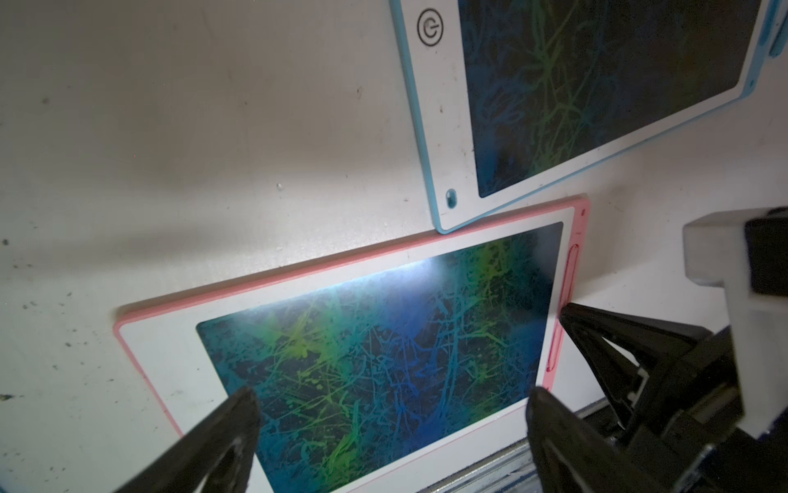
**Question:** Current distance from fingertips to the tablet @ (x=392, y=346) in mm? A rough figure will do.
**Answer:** 90 millimeters

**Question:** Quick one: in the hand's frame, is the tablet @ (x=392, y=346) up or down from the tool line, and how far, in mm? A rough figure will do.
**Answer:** 52 millimeters down

